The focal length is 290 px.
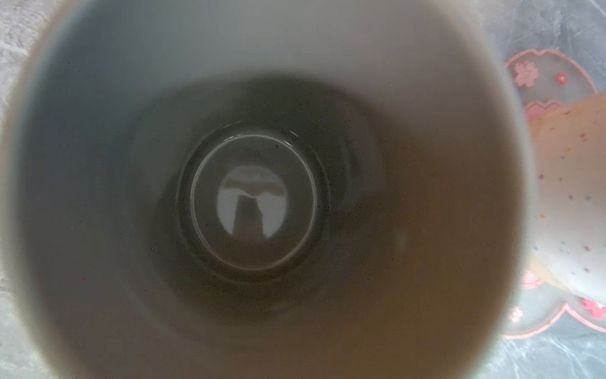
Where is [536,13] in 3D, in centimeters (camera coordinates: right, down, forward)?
(13.8, -10.0, 19.4)

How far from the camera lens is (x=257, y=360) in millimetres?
83

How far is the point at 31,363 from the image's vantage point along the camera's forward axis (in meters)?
0.146

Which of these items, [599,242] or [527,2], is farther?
[527,2]

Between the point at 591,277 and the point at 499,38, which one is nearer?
the point at 591,277

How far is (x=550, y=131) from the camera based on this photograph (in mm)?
141

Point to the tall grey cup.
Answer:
(263,191)

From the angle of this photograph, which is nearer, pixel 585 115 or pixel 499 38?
pixel 585 115

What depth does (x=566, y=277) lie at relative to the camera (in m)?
0.142

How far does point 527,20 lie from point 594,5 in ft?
0.138

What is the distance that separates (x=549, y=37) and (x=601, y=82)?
0.127 feet

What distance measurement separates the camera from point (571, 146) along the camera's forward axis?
0.128 m

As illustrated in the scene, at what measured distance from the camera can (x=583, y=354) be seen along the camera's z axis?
0.619 feet

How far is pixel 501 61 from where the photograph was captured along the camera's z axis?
7.46 inches

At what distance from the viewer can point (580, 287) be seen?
5.48 inches

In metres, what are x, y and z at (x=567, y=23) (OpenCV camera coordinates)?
(0.157, -0.094, 0.196)

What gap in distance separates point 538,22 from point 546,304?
0.502 ft

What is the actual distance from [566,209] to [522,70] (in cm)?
10.1
